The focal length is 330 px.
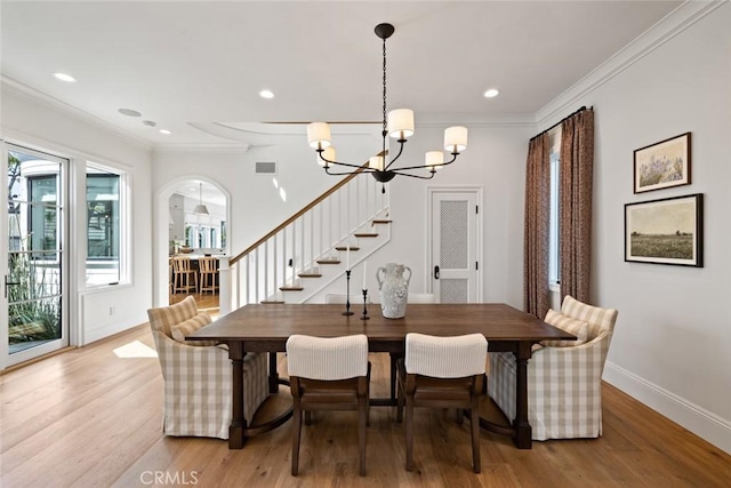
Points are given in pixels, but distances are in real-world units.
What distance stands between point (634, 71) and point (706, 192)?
4.16 ft

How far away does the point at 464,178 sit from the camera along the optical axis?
442 cm

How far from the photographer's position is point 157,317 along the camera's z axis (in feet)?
7.68

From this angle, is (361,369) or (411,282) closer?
(361,369)

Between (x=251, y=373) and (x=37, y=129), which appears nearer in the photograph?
(x=251, y=373)

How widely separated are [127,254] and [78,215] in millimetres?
989

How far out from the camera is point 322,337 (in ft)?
6.74

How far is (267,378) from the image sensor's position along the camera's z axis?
290 cm

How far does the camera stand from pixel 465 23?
246cm

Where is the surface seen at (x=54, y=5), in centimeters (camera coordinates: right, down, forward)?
(-211, -162, 227)

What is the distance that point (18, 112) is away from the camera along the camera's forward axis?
3.48m

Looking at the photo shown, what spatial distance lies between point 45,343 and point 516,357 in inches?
199

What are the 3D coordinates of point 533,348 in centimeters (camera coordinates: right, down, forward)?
(118, 73, 234)

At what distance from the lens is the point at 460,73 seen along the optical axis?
10.5ft

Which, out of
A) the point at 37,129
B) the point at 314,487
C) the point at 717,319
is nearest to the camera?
the point at 314,487

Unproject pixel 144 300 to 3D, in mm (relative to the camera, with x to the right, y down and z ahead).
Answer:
(-3567, 903, 5402)

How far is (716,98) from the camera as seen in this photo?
2197mm

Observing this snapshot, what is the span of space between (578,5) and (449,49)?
0.91 metres

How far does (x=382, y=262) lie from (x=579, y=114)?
2.74 metres

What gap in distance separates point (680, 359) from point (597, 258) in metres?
1.08

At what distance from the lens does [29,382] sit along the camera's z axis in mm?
3158

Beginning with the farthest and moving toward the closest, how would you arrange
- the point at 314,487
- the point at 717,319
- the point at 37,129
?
1. the point at 37,129
2. the point at 717,319
3. the point at 314,487

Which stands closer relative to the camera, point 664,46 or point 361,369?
point 361,369
